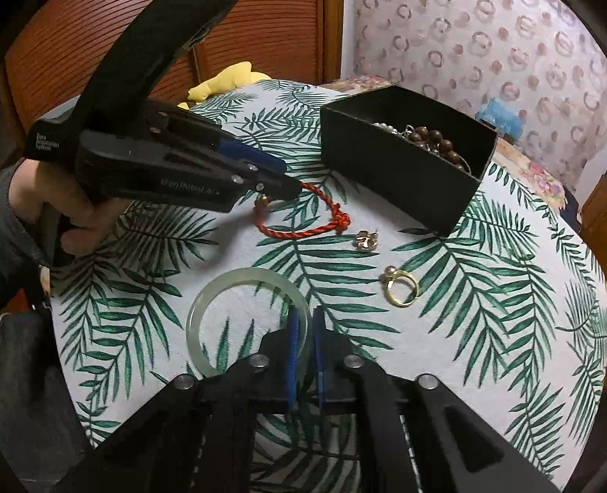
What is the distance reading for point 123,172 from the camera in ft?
0.240

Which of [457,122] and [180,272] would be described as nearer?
[180,272]

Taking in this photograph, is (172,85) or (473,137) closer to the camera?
(473,137)

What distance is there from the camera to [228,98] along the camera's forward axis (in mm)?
346

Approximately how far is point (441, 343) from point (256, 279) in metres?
0.118

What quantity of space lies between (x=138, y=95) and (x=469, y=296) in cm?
21.6

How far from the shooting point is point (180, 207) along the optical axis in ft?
0.617

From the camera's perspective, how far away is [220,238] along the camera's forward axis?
166mm

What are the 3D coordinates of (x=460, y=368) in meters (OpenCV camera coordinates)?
(0.091, 0.070, 0.104)

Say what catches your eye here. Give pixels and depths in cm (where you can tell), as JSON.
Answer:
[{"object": "red bracelet", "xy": [307, 222]}, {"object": "flower-shaped earring", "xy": [365, 239], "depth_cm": 15.4}, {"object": "box", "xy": [404, 163], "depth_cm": 14.5}, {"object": "gold ring", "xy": [403, 290]}, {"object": "pale green bangle", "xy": [213, 292]}]

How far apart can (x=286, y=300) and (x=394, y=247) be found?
7.9cm

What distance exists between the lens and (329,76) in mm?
1189

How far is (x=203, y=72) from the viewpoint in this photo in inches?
27.48

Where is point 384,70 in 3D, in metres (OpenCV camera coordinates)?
(0.708, -1.560, 1.625)

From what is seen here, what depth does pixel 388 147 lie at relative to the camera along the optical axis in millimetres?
147

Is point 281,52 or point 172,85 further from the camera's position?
point 281,52

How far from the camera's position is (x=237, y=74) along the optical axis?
554mm

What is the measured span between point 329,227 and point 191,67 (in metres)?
0.970
